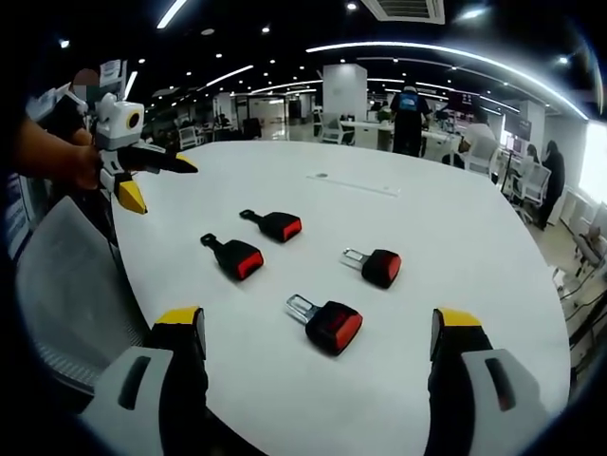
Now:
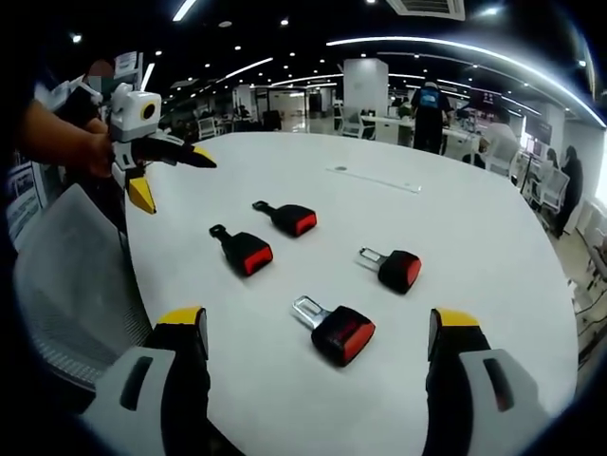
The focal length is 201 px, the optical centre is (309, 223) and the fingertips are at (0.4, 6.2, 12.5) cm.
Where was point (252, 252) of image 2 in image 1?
[244, 257]
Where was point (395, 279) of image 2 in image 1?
[378, 276]
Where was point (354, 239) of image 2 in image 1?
[337, 243]
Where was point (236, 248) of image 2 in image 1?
[228, 255]
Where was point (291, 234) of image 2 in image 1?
[279, 239]
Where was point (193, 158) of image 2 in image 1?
[175, 164]
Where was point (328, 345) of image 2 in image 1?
[321, 337]
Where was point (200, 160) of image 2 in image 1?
[183, 166]
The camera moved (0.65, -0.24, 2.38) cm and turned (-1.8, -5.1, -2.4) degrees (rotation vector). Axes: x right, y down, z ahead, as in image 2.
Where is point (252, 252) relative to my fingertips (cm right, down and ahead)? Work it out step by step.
In image 1: (244, 257)
Lens distortion: too large to triangulate
Depth by eye ≈ 26.5 cm
Right of the camera ≈ -7.7 cm
Down from the camera ≈ 3.9 cm
Offset = (right, down, depth) − fingertips = (-7.7, 3.9, 26.5) − (0.4, 6.2, 12.5) = (-8.1, -2.3, 14.0) cm
Between the fingers? no
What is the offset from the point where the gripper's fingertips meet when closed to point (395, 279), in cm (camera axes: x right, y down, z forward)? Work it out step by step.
In image 1: (378, 276)
Lens distortion: small
Without the rotation = (378, 276) rotated by (1.8, 5.1, 2.4) degrees = (396, 274)
Shift in y = 274 − 279 = -5 px, too small to triangulate
Depth by eye ≈ 23.0 cm
Right of the camera ≈ 11.0 cm
Down from the camera ≈ 7.1 cm
Offset = (right, down, depth) − fingertips = (11.0, 7.1, 23.0) − (0.4, 6.2, 12.5) = (10.6, 0.9, 10.5) cm
Between the fingers? no
